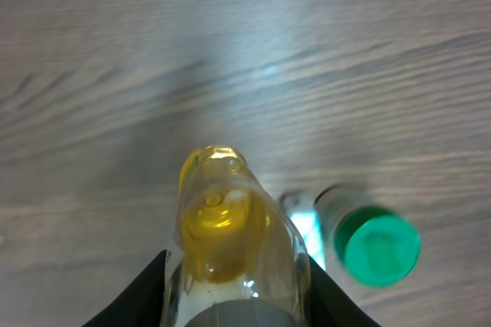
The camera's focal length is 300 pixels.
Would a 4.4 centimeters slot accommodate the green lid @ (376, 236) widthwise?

no

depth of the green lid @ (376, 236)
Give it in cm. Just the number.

23.9

